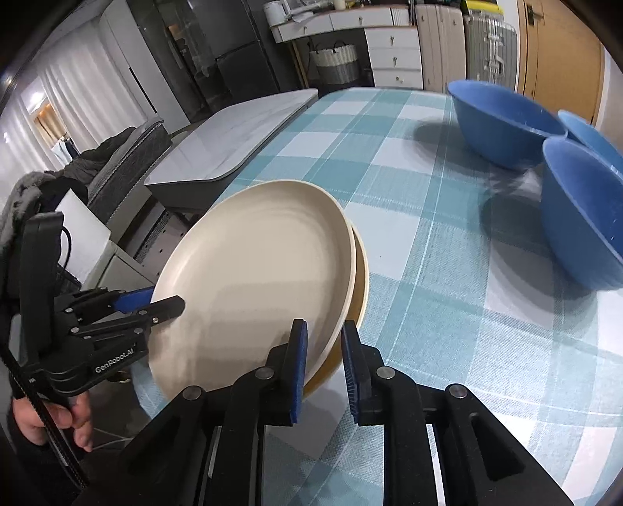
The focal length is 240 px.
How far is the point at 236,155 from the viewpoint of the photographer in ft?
1.79

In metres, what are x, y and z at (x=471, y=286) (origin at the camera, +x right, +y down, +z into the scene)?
(0.119, 0.014, 0.163)

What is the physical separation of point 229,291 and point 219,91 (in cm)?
242.9

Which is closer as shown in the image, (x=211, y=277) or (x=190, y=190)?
(x=211, y=277)

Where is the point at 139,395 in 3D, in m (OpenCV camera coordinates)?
(-0.194, 0.134, 0.171)

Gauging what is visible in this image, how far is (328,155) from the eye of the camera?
0.29 m

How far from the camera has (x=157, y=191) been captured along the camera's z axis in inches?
27.98

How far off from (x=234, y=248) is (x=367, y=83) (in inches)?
70.93

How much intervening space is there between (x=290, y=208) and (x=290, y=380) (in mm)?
138

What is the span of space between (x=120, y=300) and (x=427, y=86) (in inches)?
70.05

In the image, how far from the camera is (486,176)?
8.55 inches

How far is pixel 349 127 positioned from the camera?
32.5cm

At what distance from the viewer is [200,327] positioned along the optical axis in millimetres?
166

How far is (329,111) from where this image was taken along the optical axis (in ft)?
1.24

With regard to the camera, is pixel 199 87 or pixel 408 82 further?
pixel 199 87

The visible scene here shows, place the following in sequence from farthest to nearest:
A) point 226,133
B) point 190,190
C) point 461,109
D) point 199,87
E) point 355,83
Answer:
point 199,87, point 355,83, point 226,133, point 190,190, point 461,109

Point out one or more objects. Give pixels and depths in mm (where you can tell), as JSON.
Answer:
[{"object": "blue bowls", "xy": [506, 125]}, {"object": "cream plate", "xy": [257, 273], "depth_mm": 173}]

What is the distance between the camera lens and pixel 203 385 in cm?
13.9
